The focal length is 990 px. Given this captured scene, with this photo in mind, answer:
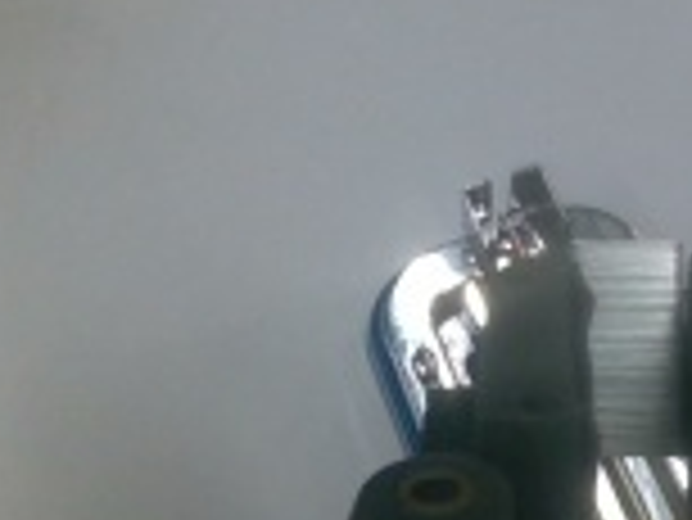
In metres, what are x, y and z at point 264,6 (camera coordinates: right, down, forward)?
(-0.018, -0.061, 0.245)

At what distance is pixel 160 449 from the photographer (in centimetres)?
19.4

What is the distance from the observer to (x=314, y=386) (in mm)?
196

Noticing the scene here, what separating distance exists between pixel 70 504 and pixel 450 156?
10.2 cm

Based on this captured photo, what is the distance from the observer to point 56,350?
8.18 inches

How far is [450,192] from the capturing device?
0.697 ft

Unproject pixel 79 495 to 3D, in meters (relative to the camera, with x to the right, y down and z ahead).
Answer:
(-0.047, 0.043, 0.193)

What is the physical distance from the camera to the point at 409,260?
0.206 meters

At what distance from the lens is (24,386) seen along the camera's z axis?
8.08 inches

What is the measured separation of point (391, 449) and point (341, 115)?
0.079 m

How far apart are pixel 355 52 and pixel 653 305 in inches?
6.05

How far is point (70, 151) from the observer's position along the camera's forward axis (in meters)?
0.231

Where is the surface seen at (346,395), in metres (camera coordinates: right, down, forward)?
(0.001, 0.026, 0.194)

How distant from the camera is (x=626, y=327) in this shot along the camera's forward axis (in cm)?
9.3

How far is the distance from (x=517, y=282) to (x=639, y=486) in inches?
2.63

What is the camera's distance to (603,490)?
0.147m

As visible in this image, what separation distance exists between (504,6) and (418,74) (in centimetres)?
2.9
